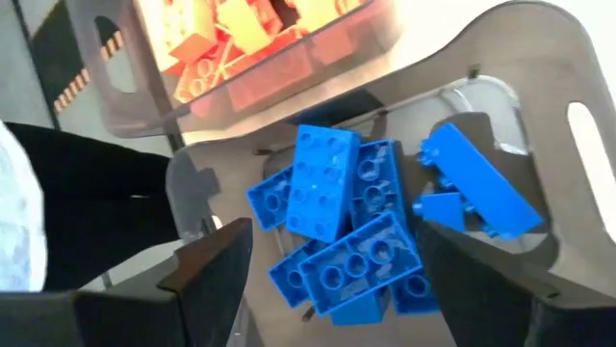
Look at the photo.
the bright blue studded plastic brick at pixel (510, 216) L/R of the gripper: Right.
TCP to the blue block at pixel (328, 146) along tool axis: 7.2 cm.
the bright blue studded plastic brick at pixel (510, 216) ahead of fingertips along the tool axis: 4.1 cm.
